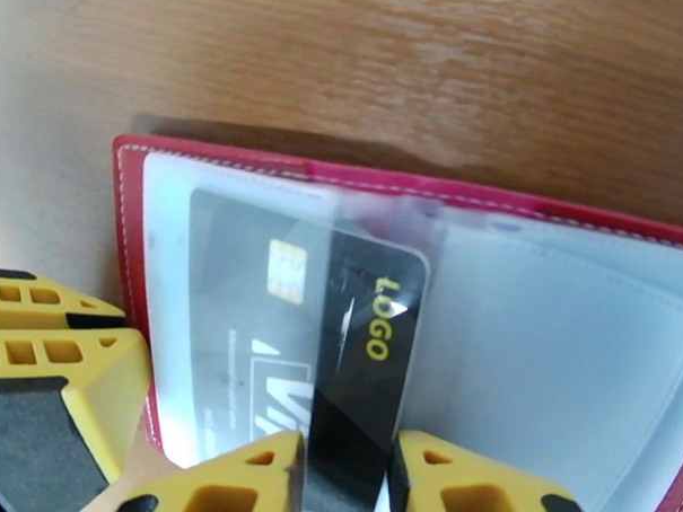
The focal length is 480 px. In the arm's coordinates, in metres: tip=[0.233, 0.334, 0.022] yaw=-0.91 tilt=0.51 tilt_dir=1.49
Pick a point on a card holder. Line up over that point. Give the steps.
Card holder: at (586, 368)
Going straight down, the gripper lands at: (375, 435)
Gap right in the image ≈ 0.040 m
Gap up in the image ≈ 0.019 m
Image right, in the arm's axes = (cos(yaw), sin(yaw)) = (cos(-0.91), sin(-0.91)) = (0.614, -0.790)
Image up, in the arm's axes = (-sin(yaw), cos(yaw)) = (0.790, 0.614)
Move = gap right × image right + gap up × image up = 0.040 × (0.614, -0.790) + 0.019 × (0.790, 0.614) = (0.040, -0.020) m
Goal = tip + move = (0.233, 0.334) + (0.040, -0.020) = (0.273, 0.314) m
Distance to move = √(0.040² + (-0.020)²) = 0.045 m
Lined up before the move (within 0.02 m)? 0.045 ≥ 0.02, so no
